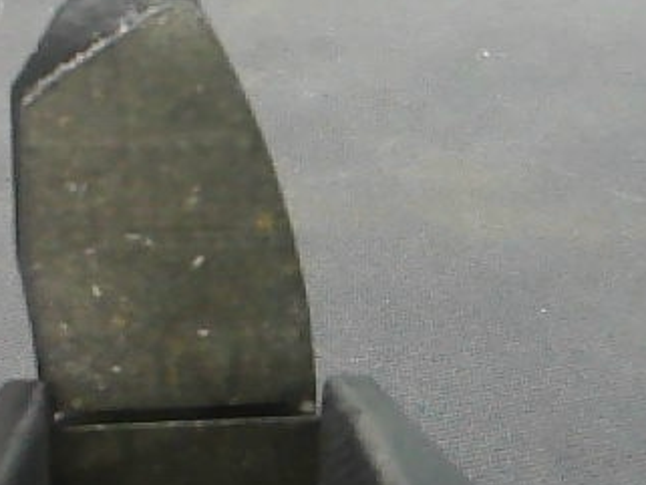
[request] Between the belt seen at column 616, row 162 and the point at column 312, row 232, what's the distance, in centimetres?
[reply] 17.6
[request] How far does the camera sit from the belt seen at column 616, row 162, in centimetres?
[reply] 56.9
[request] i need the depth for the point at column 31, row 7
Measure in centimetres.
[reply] 69.5
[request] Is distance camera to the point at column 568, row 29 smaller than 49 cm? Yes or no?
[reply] no
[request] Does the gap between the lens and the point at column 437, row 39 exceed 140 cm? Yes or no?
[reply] no
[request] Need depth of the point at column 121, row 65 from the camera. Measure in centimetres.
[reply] 12.8
